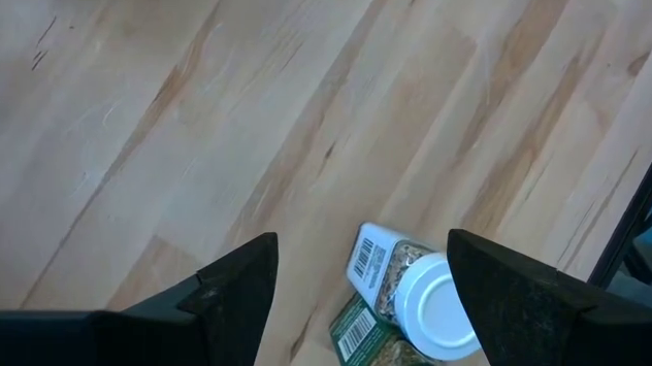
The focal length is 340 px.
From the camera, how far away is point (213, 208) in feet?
0.764

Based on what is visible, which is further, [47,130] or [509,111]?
[509,111]

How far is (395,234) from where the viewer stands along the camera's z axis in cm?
19.3

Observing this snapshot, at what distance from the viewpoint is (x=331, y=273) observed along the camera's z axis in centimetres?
24.7

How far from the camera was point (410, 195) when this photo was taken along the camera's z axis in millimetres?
254

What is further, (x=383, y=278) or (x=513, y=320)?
(x=383, y=278)

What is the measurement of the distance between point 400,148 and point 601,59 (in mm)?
191

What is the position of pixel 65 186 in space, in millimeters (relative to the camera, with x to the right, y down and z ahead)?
(-171, 2, 219)

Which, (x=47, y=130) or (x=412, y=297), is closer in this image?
(x=412, y=297)

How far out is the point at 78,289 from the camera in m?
0.222

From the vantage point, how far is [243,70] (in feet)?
0.763

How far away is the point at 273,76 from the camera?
236mm

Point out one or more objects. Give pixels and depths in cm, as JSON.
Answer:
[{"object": "white-lidded jar", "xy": [425, 300], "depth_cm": 14.3}]

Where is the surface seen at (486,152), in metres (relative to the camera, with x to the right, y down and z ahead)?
(0.127, -0.024, 0.262)

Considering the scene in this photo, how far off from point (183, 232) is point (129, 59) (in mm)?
121

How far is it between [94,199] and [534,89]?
33.7cm

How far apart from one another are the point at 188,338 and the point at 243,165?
18.9 centimetres

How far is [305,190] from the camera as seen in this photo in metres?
0.242
